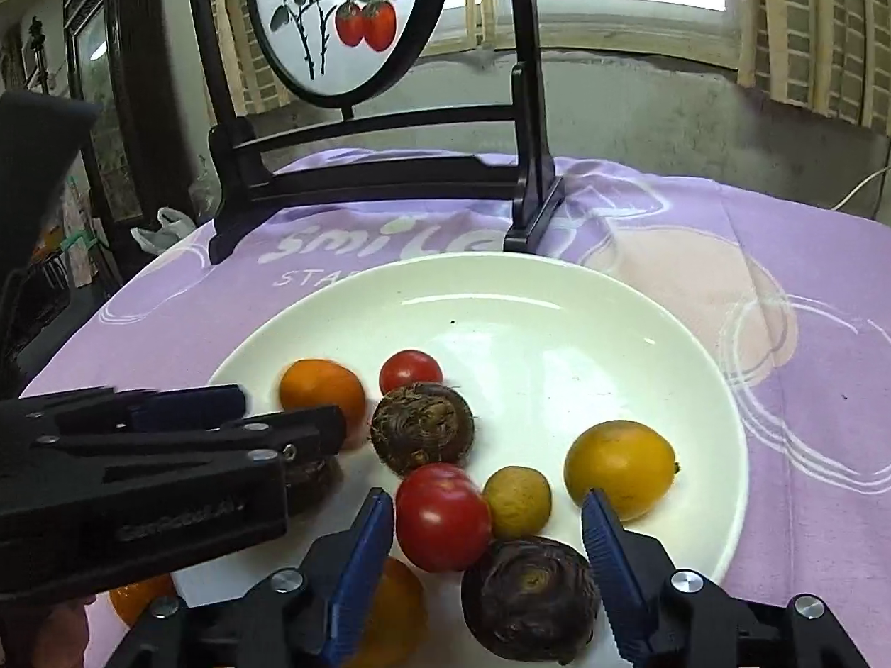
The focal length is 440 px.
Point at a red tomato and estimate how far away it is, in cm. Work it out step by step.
Position in the image: (409, 366)
Edges: (379, 375), (437, 363)
Apparent span = sqrt((437 - 379)**2 + (375 - 363)**2) = 59 px
Actual span ~ 2.8 cm
Depth = focal length * actual span / apparent span = 440 * 2.8 / 59 = 20.9 cm
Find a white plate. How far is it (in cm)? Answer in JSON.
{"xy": [548, 347], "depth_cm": 23.5}
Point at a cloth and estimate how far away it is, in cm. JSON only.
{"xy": [850, 455], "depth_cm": 16.0}
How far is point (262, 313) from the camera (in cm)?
29.4
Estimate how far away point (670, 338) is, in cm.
20.2
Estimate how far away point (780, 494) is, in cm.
15.7
